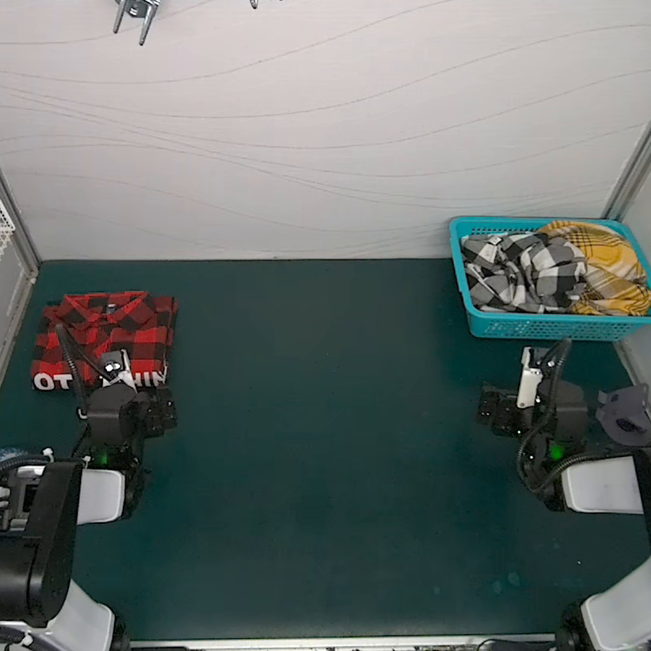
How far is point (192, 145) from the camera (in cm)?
107.0
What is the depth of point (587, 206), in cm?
119.5
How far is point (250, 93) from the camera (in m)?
0.980
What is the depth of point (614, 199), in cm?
116.0
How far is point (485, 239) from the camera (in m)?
1.191
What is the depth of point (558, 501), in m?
0.712
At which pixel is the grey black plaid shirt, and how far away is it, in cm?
(536, 272), 109.1 cm
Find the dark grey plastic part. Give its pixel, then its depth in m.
(629, 400), 0.979 m
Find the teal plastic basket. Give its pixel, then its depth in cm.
(567, 278), 104.4 cm
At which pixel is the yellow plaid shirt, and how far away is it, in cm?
(616, 282), 106.9 cm
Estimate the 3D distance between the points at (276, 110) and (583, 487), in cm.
72.6
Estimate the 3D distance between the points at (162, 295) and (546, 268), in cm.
72.1
